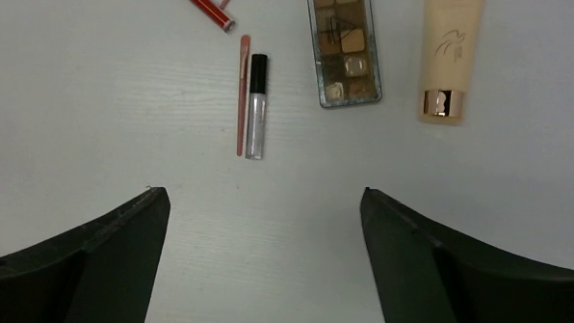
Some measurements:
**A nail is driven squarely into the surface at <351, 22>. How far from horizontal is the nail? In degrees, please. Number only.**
89

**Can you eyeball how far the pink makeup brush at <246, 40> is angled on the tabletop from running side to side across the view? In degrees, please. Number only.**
88

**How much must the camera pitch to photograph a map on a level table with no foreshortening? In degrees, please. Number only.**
4

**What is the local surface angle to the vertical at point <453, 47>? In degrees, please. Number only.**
81

